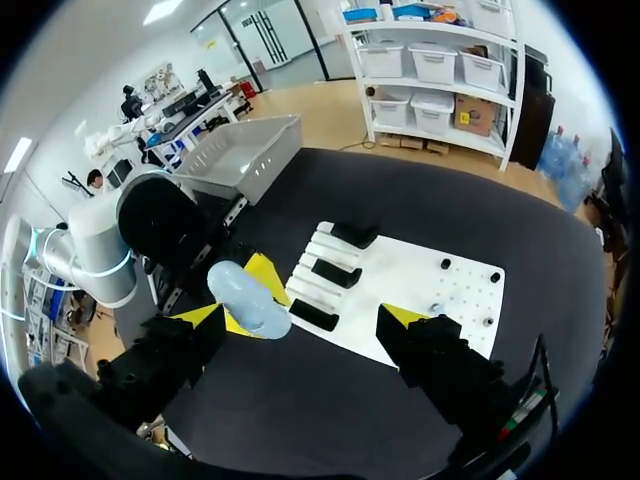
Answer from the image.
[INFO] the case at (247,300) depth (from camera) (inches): 4.4
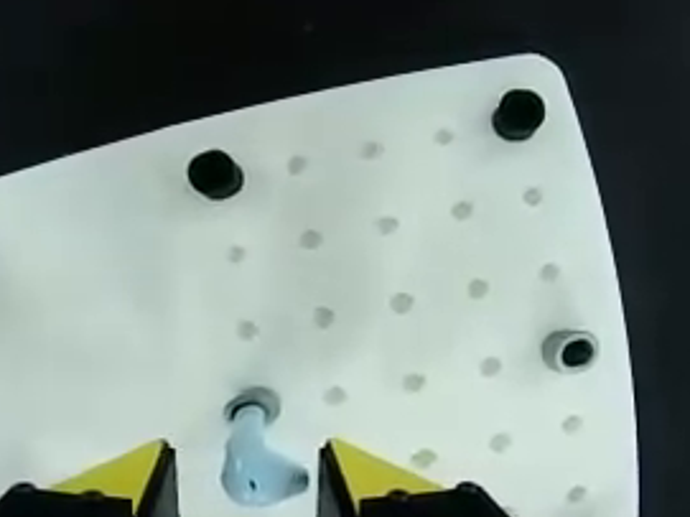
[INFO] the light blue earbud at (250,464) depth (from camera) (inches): 3.9
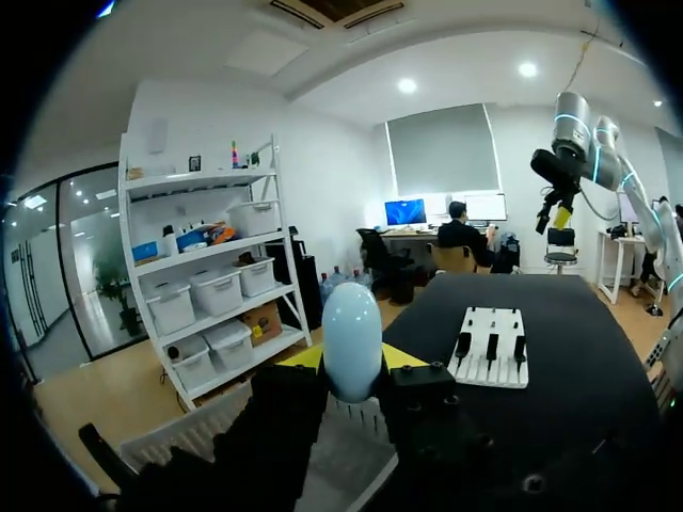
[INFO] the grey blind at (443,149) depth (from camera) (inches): 107.5
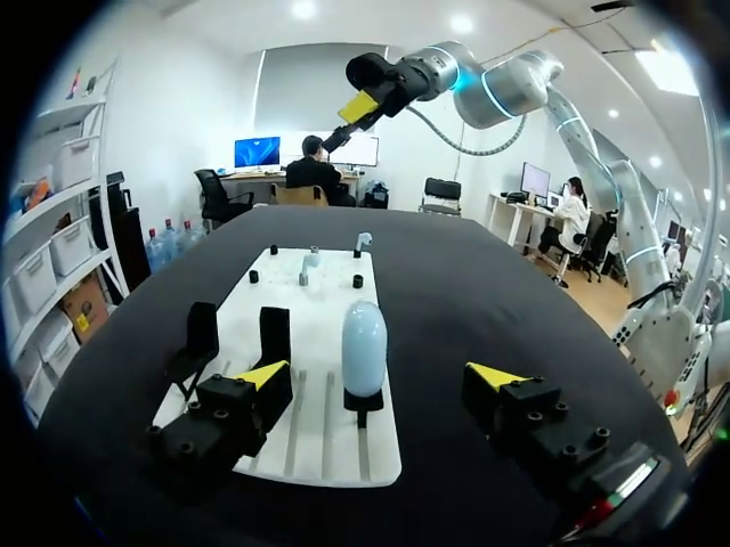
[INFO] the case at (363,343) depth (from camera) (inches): 4.3
